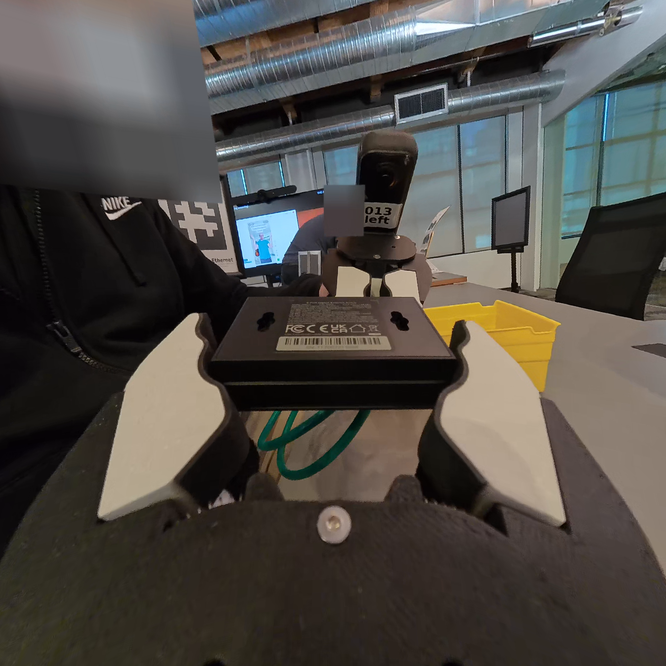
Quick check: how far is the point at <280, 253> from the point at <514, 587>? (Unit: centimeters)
399.4 centimeters

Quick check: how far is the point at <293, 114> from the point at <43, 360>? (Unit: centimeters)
496.8 centimeters

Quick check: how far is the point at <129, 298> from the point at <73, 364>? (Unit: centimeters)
9.2 centimeters

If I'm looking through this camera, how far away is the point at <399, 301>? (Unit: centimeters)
13.1 centimeters

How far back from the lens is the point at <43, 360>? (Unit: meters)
0.221 meters

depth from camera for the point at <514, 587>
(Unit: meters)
0.043 meters

